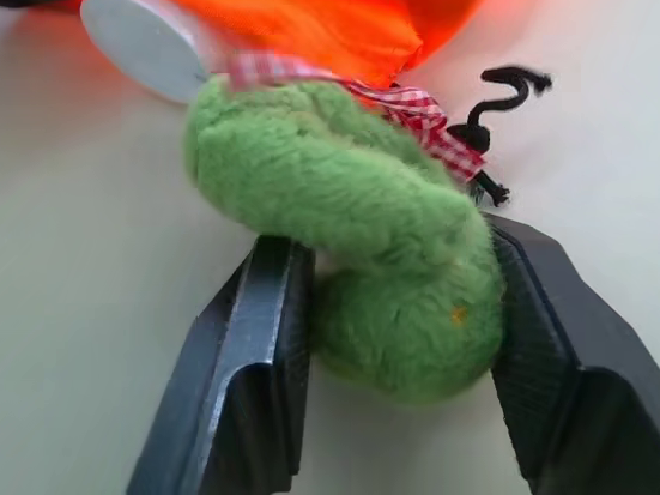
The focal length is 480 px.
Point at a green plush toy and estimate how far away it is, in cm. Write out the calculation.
Pixel: (291, 158)
Edges: (260, 89), (469, 384)
Apparent size = √((469 - 260)² + (384 - 89)²) = 362 px
Physical size ≈ 5.6 cm
Distance from the camera = focal length × physical size / apparent size = 480 × 5.6 / 362 = 7.4 cm
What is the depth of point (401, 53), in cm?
12.0
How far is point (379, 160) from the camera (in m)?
0.073
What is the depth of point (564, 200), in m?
0.115
